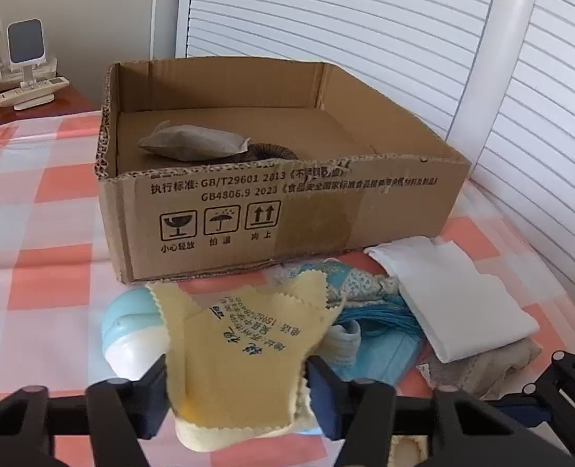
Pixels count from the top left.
What's the z-distance of the spot at pixel [283, 44] from the camera? A rough figure will do. Answer: The camera depth at the spot at pixel [283, 44] is 27 inches.
Does the gap between the lens and the grey-brown pouch at [194, 144] exceed 20 inches? Write 1 for yes and 0 for no. Answer: 0
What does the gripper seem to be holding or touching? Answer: A crumpled, pale yellow item with print
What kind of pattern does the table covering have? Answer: It has a checked pattern of reddish-pink and white.
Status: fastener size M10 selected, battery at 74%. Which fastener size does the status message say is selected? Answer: The selected fastener size is M10.
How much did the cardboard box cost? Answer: Can't tell from the photo
